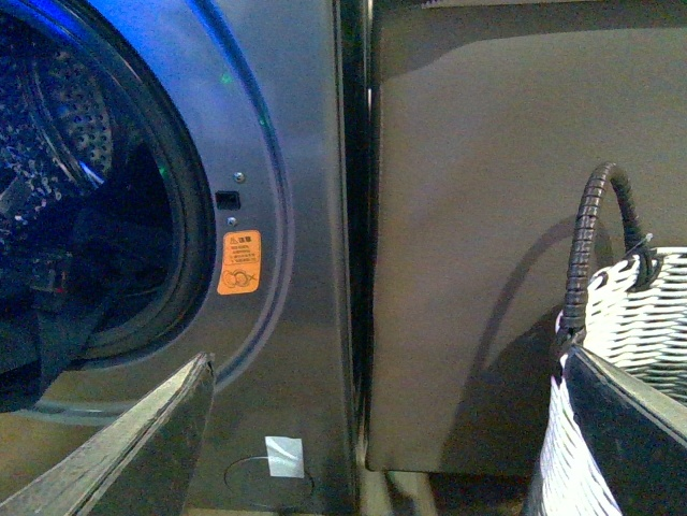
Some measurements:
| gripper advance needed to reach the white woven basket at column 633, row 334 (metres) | 0.207 |
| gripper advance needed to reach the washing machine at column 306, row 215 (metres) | 0.225 |
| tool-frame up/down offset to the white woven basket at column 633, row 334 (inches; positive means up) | -6.5 |
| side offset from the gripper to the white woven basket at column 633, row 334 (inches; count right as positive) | 9.4 |
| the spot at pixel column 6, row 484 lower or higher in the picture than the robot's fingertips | lower |
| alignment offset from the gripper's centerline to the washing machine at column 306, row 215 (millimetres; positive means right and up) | (-37, -62) |
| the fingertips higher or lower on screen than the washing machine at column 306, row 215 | lower |
